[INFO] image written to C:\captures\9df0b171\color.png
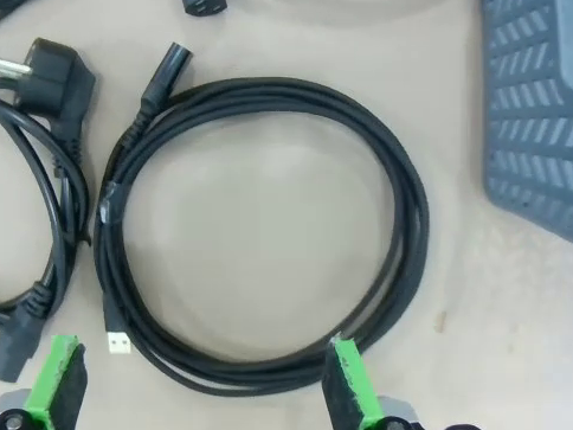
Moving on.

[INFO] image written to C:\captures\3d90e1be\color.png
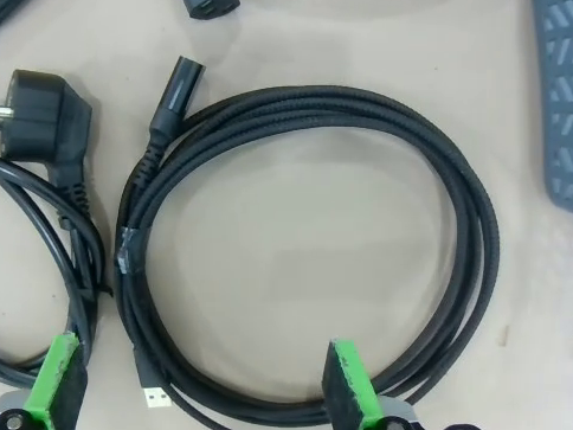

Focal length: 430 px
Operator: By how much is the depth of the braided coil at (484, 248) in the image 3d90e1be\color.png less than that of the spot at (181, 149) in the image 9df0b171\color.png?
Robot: 2.8 cm.
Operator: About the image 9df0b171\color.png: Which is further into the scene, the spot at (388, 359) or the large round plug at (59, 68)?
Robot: The spot at (388, 359).
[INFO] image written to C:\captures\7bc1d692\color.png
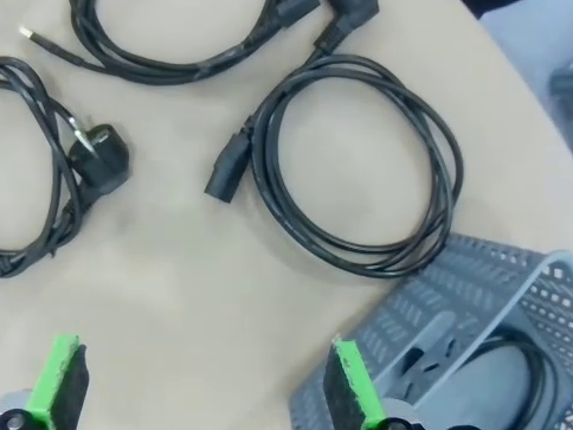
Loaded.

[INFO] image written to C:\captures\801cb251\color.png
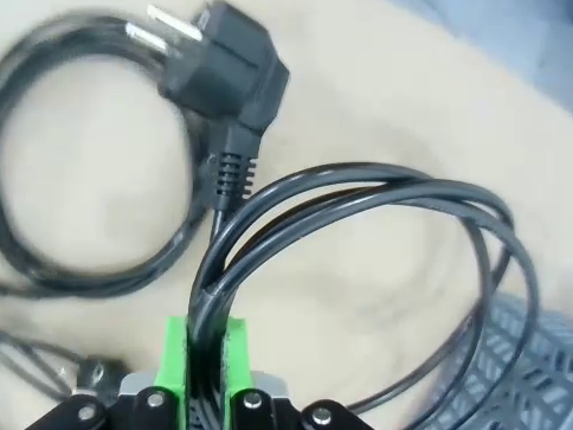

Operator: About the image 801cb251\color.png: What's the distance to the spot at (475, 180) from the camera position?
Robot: 25.9 cm.
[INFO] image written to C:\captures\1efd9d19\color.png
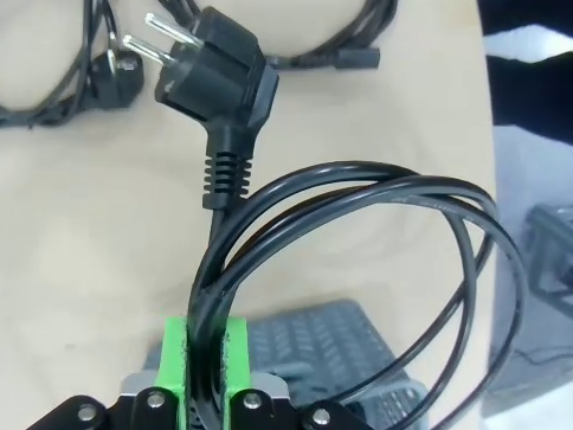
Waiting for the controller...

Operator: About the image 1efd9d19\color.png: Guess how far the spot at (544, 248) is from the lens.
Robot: 138.2 cm.
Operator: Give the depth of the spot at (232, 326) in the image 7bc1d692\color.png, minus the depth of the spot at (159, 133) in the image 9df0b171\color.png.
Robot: 11.9 cm.
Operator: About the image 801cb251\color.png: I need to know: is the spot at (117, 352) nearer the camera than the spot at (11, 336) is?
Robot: No.
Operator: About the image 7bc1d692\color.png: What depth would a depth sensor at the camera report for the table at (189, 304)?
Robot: 30.4 cm.
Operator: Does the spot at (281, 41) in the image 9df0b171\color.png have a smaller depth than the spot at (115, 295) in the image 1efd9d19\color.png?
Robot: Yes.
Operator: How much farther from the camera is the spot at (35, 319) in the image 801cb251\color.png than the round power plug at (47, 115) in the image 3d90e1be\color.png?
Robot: 10.5 cm.
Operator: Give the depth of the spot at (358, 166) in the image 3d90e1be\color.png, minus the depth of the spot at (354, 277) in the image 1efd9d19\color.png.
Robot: -18.4 cm.
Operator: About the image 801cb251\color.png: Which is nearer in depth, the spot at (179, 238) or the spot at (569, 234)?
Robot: The spot at (179, 238).
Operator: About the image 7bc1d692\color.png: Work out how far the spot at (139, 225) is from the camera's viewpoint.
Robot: 29.1 cm.
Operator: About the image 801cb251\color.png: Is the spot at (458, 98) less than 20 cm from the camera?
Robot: No.
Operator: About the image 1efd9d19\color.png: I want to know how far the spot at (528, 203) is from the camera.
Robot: 136.5 cm.
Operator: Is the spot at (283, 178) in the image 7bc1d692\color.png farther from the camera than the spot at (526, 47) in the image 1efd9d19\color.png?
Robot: No.
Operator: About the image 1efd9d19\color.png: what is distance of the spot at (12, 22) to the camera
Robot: 25.5 cm.
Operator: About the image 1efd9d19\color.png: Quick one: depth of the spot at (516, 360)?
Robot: 161.4 cm.
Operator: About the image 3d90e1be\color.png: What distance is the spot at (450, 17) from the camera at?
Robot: 16.6 cm.
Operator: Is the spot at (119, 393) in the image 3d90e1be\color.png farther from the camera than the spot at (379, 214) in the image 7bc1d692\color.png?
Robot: No.
